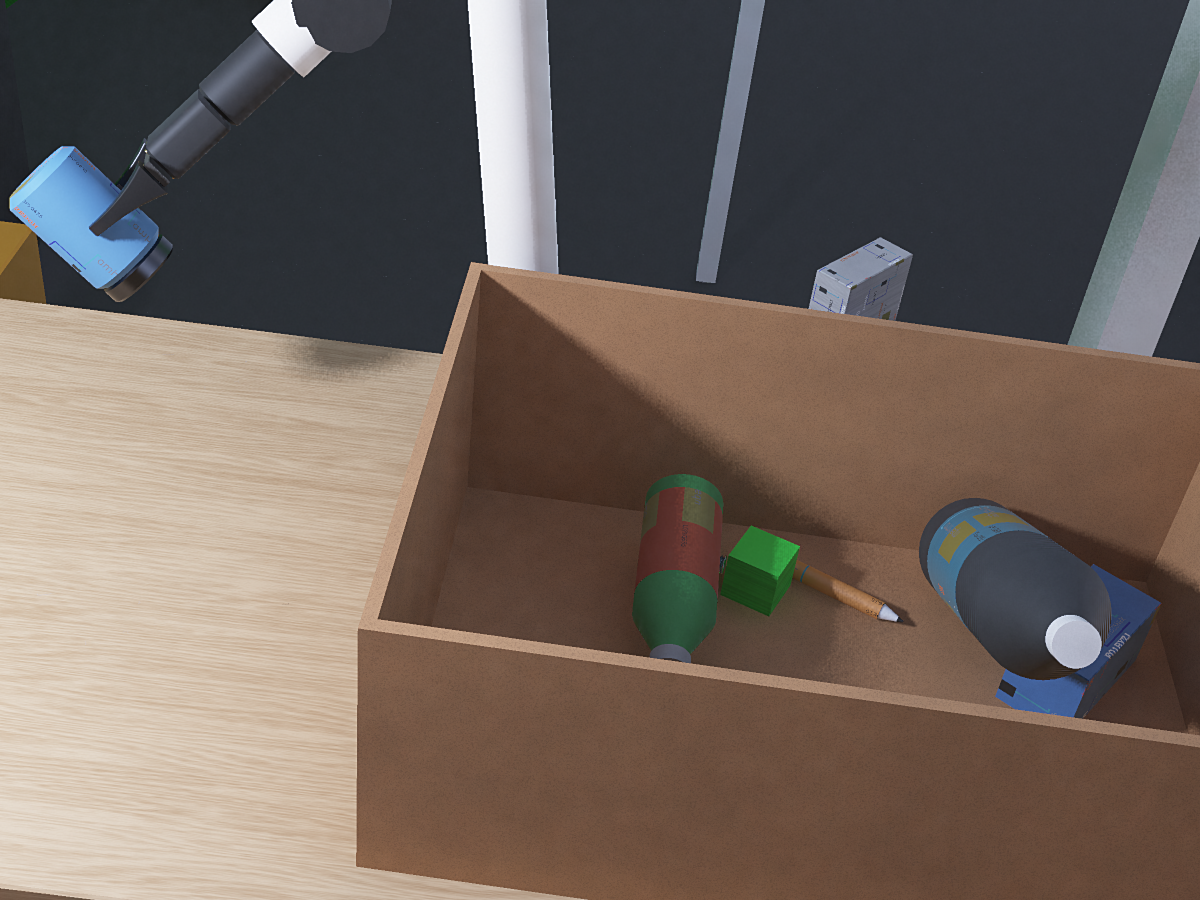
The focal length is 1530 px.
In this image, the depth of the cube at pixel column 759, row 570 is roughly 119.7 cm.
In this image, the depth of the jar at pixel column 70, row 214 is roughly 115.2 cm.
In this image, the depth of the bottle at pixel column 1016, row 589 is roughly 99.3 cm.
